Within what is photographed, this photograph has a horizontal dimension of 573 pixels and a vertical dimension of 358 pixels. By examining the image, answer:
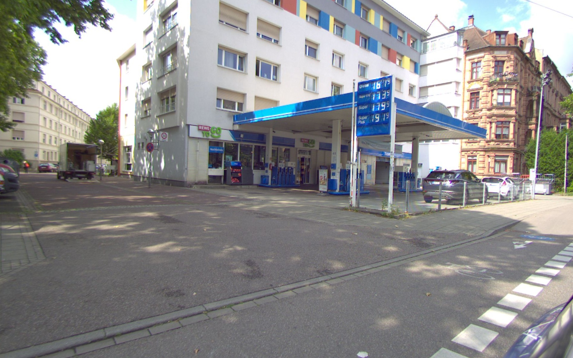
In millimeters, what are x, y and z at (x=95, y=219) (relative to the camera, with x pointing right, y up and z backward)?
(-4712, -958, -7730)

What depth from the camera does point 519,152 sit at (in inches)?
1554

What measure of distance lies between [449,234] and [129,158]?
31172 mm

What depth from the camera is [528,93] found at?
40.3 meters

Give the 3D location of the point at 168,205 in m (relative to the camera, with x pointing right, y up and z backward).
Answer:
(-4.14, -0.89, -10.98)

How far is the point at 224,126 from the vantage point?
2176cm

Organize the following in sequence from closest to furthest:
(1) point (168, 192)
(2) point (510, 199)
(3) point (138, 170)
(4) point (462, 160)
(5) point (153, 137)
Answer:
(1) point (168, 192) → (2) point (510, 199) → (5) point (153, 137) → (3) point (138, 170) → (4) point (462, 160)

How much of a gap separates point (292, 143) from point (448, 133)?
39.1 feet

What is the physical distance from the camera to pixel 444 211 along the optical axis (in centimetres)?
1148

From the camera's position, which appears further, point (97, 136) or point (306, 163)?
point (97, 136)

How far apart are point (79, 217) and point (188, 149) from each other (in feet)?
41.2

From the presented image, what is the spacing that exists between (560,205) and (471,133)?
8.07 m

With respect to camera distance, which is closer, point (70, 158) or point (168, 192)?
point (168, 192)

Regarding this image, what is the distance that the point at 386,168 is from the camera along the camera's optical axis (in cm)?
3936

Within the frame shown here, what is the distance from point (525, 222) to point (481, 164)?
1184 inches

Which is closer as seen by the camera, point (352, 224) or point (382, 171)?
point (352, 224)

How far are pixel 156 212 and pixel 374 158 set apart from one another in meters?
29.0

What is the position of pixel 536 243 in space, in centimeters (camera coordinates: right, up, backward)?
(583, -145, -762)

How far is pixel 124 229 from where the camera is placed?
6.69 metres

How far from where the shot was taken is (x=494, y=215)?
11.4 m

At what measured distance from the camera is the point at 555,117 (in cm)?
5414

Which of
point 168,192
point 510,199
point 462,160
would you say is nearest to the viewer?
point 168,192

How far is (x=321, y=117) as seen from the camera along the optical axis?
18807 millimetres
